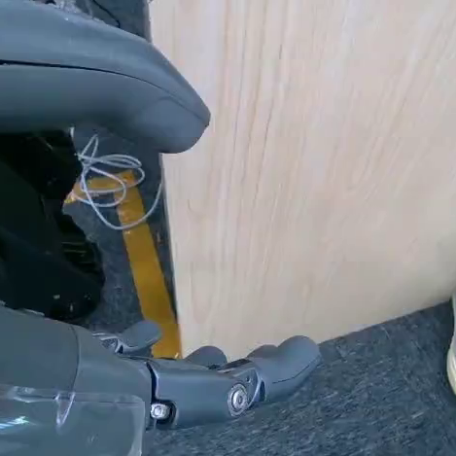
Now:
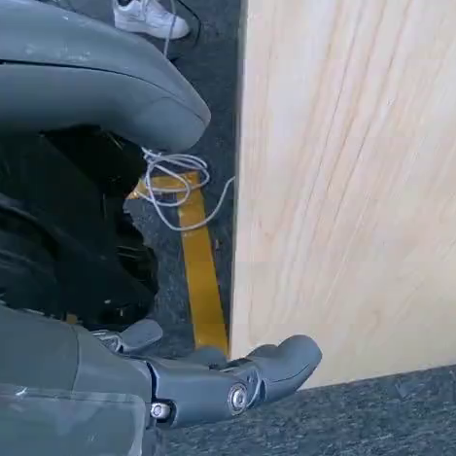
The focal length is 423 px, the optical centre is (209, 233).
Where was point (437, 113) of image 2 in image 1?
[327, 92]
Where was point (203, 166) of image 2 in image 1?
[138, 165]
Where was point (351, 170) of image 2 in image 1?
[263, 148]
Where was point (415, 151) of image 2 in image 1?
[315, 126]
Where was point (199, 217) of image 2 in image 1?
[138, 214]
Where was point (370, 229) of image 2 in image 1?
[289, 201]
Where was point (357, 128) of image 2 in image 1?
[261, 110]
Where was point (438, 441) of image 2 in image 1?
[377, 391]
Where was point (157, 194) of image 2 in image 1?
[95, 196]
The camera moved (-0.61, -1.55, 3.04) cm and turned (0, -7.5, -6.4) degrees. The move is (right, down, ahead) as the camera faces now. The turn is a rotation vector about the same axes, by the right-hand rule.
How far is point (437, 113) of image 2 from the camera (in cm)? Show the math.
In image 1: (327, 92)
Lens distortion: small
Corrected for the turn = (327, 92) rotated by (0, 7.5, 6.4) degrees = (405, 103)
Shift in x = 405 - 437 = -32 px
Pixels from centre = 405 - 209 = 196 px
Depth = (focal length * move right - pixels from centre * move ahead) / shift = (423 * (-0.61) - 196 * 3.04) / (-32) = (-258.03 - 595.84) / (-32) = -853.87 / (-32) = 26.7 cm
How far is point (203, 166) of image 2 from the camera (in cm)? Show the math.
In image 1: (138, 165)
Lens distortion: small
Corrected for the turn = (138, 165) rotated by (0, 7.5, 6.4) degrees = (202, 161)
Shift in y = 161 - 166 = -5 px, too small to triangulate
Estimated depth ~ 93.6 cm
